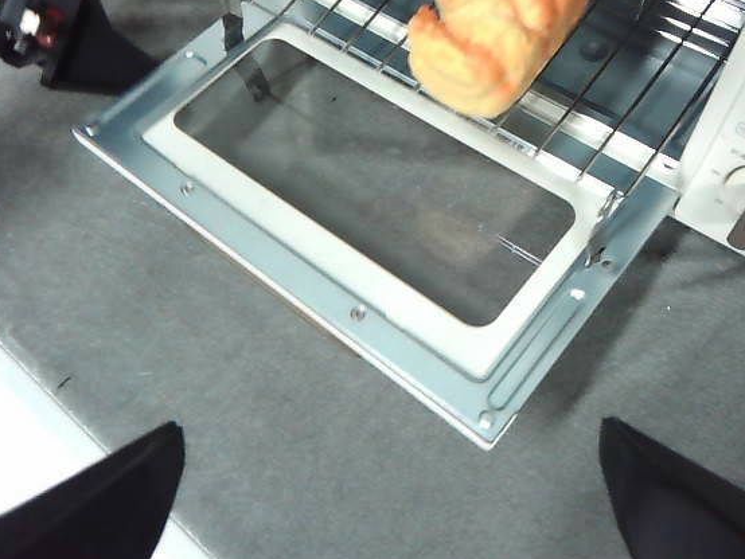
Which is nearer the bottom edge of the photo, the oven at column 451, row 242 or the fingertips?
The fingertips are nearer the bottom of the photo than the oven at column 451, row 242.
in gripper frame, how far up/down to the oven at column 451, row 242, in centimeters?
The up/down offset of the oven at column 451, row 242 from the tool axis, in the gripper's own frame, is 3 centimeters down.
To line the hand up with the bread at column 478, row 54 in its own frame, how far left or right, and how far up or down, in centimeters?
The gripper should go 4 centimeters to the right and 7 centimeters up.
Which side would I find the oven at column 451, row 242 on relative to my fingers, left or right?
The oven at column 451, row 242? right.
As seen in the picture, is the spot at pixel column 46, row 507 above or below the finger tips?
The spot at pixel column 46, row 507 appears below the finger tips in the picture.
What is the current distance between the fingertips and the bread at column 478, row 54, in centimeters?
Looks like 19 centimeters.
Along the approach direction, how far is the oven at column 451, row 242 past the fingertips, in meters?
0.24 meters in the pointing direction.
